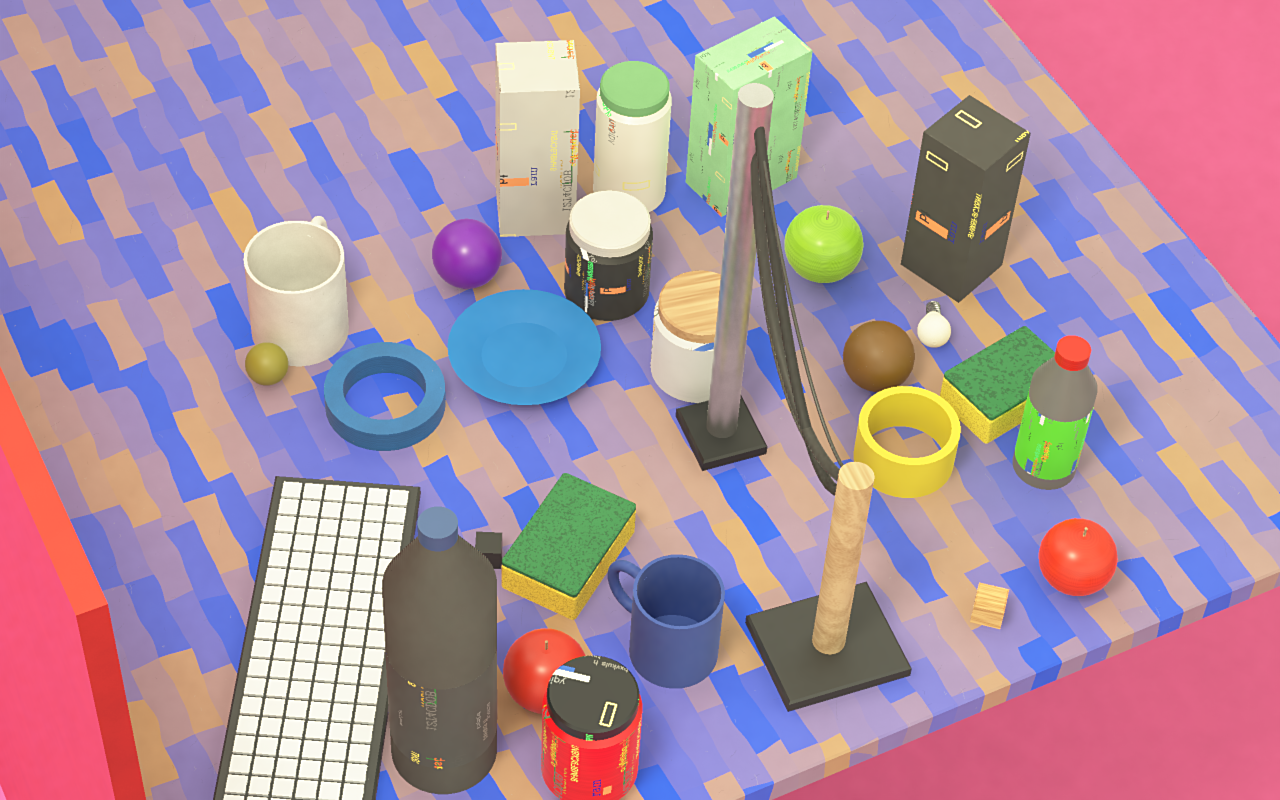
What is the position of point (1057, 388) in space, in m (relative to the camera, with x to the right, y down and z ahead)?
(0.364, -0.010, 2.296)

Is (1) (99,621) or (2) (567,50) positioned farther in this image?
(2) (567,50)

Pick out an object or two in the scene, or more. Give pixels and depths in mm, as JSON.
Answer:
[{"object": "ball", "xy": [266, 363], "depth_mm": 2400}]

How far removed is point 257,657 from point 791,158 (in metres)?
0.760

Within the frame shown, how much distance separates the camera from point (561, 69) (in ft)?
7.990

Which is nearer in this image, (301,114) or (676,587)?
(676,587)

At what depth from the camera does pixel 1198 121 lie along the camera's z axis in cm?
372.5

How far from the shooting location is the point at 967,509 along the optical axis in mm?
2370

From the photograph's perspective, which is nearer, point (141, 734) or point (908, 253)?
point (141, 734)

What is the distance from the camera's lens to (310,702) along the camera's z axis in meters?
2.193

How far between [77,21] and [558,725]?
3.472 ft

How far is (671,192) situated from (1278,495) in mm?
659

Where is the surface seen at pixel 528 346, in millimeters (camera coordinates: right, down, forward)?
(-105, -50, 2467)

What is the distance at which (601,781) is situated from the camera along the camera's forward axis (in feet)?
6.952

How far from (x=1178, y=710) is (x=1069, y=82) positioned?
106.6 cm

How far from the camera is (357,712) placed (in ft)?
7.168

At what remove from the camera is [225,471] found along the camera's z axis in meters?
2.363

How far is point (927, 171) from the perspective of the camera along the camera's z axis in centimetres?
245.0
